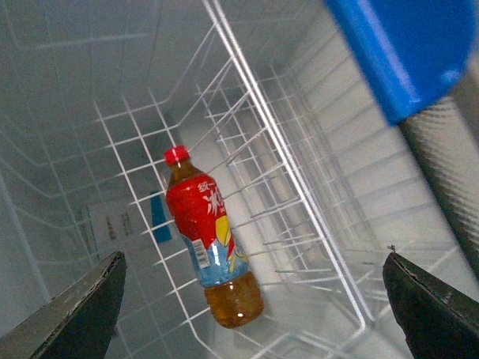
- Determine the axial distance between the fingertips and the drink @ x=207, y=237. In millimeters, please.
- That'd be 218 millimeters.
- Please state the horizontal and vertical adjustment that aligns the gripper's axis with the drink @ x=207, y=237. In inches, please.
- The in-plane displacement from the gripper axis to the drink @ x=207, y=237 amounts to 1.2 inches to the left and 6.3 inches down.
